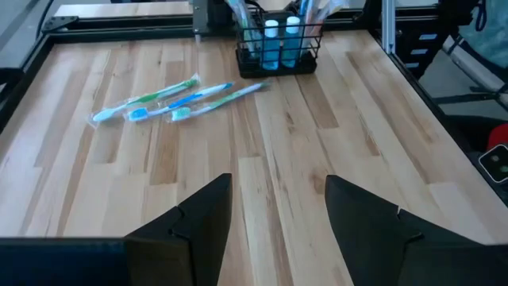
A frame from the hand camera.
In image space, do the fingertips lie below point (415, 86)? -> Yes.
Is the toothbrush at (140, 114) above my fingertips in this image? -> Yes.
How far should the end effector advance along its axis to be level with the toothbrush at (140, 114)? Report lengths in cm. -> Roughly 31.1 centimeters.
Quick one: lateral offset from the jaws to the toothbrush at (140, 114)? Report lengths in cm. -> 19.9 centimeters to the left.
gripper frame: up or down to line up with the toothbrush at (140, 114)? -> Down.
